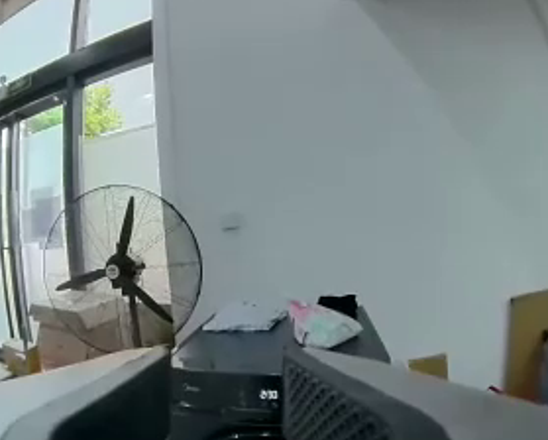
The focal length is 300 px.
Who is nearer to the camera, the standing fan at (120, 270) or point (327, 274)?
the standing fan at (120, 270)

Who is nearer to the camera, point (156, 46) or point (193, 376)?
point (193, 376)

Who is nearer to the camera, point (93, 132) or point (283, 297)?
point (283, 297)

